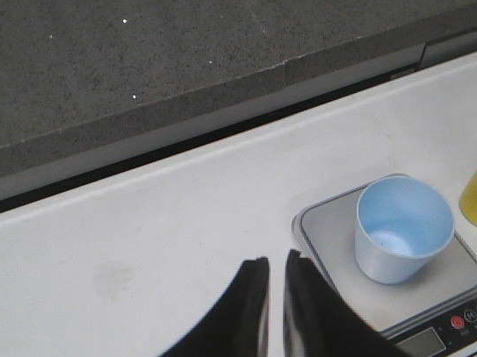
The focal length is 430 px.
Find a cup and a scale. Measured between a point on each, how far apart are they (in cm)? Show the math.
Cup: at (405, 224), depth ≈ 38.3 cm
Scale: at (446, 316), depth ≈ 39.3 cm
Offset in the image plane ≈ 9.2 cm
Depth offset = 39.3 − 38.3 = 1.0 cm
Straight-line distance = √(offset in the image plane² + depth offset²) = √(9.2² + 1.0²) = 9.3 cm
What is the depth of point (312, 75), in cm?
51.8
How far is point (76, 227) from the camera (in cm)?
47.5
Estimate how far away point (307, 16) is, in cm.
53.2
